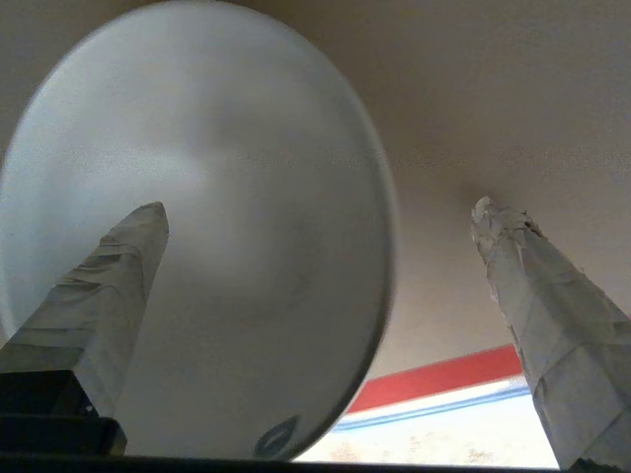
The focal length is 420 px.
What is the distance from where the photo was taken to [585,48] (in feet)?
0.44

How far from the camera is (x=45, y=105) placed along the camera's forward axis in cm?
12.7

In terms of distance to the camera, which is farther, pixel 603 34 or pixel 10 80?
pixel 10 80

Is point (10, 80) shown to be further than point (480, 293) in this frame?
Yes

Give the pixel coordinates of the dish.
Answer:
(236, 196)

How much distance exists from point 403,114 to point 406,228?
40 millimetres

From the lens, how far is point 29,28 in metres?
0.21

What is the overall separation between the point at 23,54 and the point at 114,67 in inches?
5.24

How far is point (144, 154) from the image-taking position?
0.494 feet

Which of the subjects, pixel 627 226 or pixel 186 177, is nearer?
pixel 627 226

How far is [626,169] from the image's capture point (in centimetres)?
13.0

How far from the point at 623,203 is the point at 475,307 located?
0.171ft

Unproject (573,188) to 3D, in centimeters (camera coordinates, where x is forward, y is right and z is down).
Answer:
(13.4, 7.9, -1.5)

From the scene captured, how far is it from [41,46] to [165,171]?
0.416 ft

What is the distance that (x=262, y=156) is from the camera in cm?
14.8

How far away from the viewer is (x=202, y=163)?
0.510ft

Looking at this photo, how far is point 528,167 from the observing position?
0.454ft

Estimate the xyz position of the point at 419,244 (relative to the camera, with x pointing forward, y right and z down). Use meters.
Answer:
(0.149, 0.036, 0.003)
